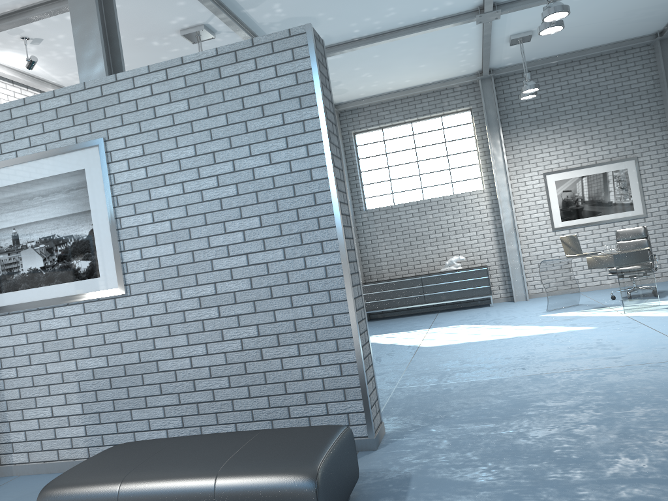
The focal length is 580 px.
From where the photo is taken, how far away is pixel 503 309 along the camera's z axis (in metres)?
9.06

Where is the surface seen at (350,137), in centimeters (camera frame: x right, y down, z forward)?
(31, -211, 1078)

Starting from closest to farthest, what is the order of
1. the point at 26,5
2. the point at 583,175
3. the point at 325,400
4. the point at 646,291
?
1. the point at 325,400
2. the point at 26,5
3. the point at 646,291
4. the point at 583,175

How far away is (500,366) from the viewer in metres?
5.02

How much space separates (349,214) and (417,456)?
57.8 inches

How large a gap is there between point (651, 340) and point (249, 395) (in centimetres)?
369

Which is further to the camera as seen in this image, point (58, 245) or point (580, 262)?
point (580, 262)

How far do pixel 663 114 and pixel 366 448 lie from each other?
8.77m

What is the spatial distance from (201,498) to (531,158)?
29.7ft

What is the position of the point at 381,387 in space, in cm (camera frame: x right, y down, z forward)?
(41, 116, 491)

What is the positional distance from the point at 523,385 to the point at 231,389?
2149mm

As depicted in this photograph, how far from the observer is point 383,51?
8.29 m

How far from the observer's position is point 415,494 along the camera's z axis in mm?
2622

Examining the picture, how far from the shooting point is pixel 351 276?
11.2 ft

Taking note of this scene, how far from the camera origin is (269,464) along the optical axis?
230 centimetres

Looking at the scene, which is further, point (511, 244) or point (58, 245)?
point (511, 244)

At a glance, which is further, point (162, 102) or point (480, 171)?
point (480, 171)

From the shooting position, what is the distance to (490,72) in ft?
32.7

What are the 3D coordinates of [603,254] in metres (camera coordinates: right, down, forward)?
(3.27, 0.05, 7.04)

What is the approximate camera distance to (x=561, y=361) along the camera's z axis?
486cm

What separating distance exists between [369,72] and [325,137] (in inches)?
243

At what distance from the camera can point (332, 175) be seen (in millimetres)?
3351

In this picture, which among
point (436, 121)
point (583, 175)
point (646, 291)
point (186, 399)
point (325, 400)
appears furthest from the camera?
point (436, 121)
